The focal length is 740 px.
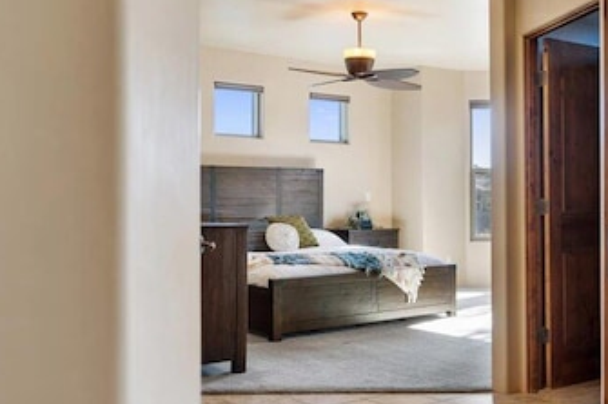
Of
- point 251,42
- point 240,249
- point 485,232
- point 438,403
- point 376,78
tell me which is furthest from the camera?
point 485,232

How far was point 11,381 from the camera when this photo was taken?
0.67 m

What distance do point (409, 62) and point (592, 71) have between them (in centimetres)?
476

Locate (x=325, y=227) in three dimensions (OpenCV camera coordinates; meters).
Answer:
(0.27, 0.31, 8.92)

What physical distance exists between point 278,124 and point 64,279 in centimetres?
812

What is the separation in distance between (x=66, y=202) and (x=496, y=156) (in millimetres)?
3785

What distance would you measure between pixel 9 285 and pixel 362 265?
590 cm

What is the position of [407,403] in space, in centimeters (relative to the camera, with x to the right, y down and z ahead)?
(57, 111, 403)

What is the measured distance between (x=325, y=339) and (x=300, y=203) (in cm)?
281

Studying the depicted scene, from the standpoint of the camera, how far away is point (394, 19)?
22.2ft

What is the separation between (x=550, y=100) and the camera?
4171mm

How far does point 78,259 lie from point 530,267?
3772mm

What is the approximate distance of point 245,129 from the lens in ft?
28.2

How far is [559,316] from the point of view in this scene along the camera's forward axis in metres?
4.21

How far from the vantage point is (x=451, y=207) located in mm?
9367

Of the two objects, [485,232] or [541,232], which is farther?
[485,232]

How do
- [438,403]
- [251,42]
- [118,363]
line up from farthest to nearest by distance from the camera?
[251,42] > [438,403] > [118,363]

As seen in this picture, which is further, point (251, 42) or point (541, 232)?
point (251, 42)

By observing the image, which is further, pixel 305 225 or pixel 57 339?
pixel 305 225

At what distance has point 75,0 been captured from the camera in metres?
0.66

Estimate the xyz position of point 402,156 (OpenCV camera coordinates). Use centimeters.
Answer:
(127, -58, 950)

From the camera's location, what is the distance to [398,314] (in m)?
6.66

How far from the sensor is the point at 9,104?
67 centimetres
